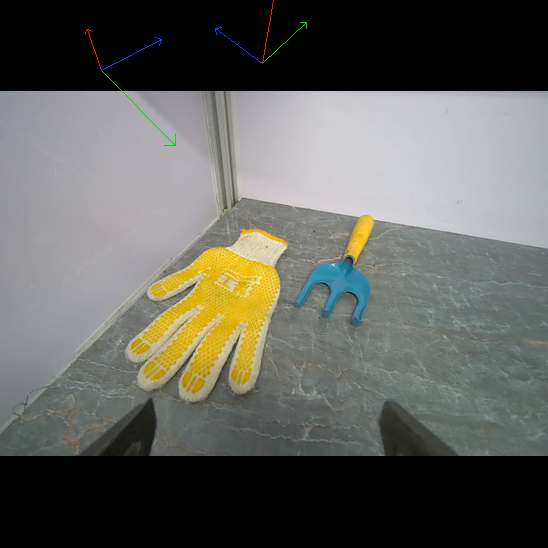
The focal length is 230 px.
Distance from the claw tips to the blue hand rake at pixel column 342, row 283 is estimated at 8.3 inches.
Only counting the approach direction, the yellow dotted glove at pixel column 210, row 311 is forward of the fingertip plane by 6.0 inches.
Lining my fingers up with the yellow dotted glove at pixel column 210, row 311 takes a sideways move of 2.2 inches left.
